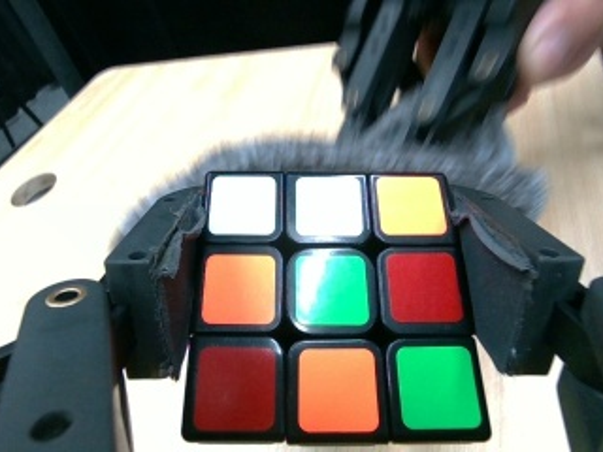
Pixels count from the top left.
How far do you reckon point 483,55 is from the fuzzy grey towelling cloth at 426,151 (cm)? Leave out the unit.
3.5
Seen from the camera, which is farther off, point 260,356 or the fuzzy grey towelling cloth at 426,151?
fuzzy grey towelling cloth at 426,151
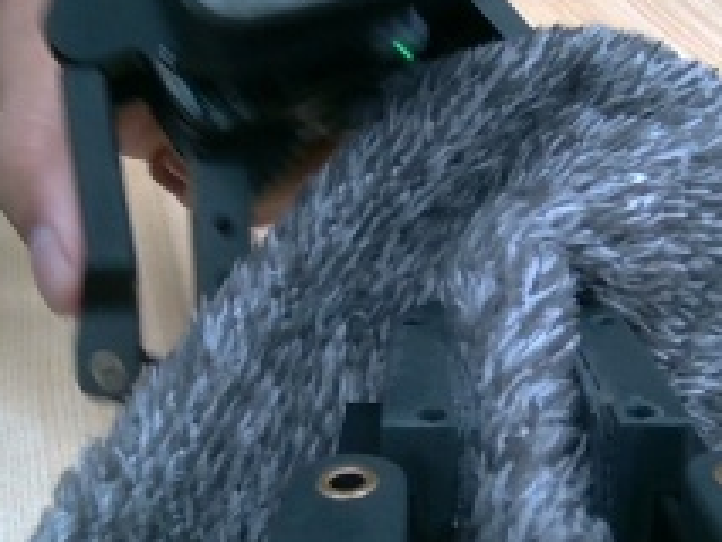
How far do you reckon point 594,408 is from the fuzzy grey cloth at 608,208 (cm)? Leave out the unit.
3.3
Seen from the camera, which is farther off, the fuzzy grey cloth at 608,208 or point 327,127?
point 327,127
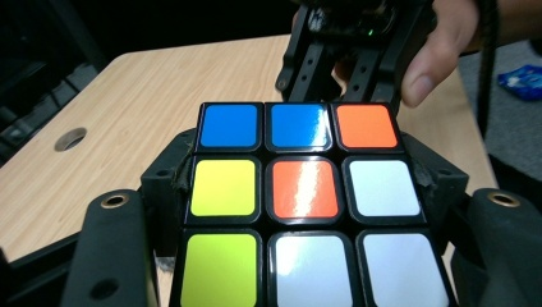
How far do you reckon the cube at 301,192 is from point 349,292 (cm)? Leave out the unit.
2.6
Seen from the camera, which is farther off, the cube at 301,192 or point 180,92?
point 180,92
